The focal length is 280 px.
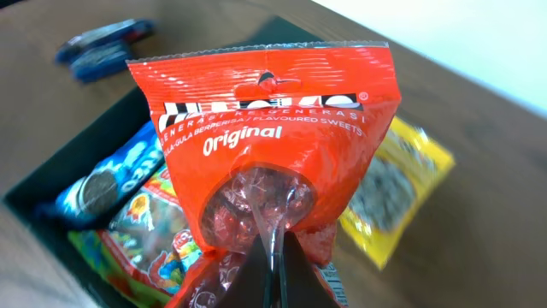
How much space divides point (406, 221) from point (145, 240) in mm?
274

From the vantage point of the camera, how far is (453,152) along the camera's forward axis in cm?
36.2

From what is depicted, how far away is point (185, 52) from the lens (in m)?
0.421

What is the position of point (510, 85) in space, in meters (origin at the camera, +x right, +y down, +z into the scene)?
(0.361, -0.102, 0.414)

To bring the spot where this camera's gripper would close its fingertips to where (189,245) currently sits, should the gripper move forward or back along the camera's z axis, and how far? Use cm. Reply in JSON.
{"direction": "forward", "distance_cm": 19.2}

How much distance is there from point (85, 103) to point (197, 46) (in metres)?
0.178

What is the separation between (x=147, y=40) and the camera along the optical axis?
0.428m

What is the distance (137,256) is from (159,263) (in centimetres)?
2.2

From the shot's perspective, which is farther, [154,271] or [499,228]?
[499,228]

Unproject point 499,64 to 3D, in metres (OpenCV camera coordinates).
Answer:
(0.337, -0.130, 0.405)

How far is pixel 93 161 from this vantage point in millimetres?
297

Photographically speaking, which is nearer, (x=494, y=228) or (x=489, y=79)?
(x=494, y=228)

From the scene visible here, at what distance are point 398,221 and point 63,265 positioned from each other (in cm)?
31.2

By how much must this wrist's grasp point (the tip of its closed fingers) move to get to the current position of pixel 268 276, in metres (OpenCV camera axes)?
(0.000, -0.005, -0.028)

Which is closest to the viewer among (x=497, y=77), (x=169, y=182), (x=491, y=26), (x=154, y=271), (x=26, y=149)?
(x=154, y=271)

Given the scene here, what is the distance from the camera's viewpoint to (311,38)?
1.446 ft

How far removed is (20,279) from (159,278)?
0.502 ft

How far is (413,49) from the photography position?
44.2 centimetres

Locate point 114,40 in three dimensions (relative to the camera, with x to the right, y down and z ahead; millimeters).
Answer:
(-228, -163, 400)

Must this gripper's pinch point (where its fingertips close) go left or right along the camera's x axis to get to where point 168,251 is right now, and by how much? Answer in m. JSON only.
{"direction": "left", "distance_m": 0.103}

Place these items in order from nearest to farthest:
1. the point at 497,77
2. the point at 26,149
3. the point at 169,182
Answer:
the point at 169,182, the point at 26,149, the point at 497,77

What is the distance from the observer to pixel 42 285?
280 mm

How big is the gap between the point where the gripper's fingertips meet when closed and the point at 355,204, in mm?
232

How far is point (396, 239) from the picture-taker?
29.3 cm

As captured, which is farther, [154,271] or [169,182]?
[169,182]

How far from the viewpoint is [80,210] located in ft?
0.893

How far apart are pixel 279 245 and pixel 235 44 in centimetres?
40.8
